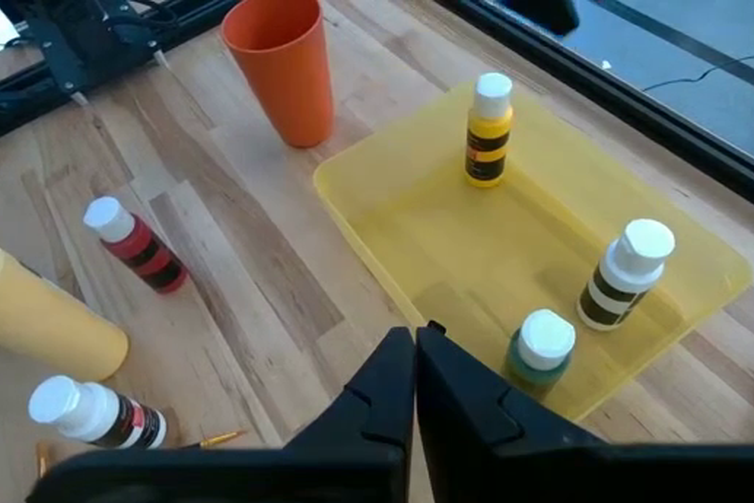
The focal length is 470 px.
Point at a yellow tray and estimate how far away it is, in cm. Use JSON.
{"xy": [479, 255], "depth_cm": 38.9}
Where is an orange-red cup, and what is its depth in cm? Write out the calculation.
Position in the image: (271, 28)
Edge pixels: (246, 77), (327, 67)
Apparent size = sqrt((327 - 246)**2 + (77 - 67)**2) = 82 px
True size ~ 6.9 cm
Distance from the camera = focal length * true size / apparent size = 470 * 6.9 / 82 = 39.5 cm
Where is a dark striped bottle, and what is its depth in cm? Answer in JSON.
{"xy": [629, 271], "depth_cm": 27.8}
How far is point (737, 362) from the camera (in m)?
0.321
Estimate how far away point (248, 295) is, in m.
0.399
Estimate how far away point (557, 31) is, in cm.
23.0
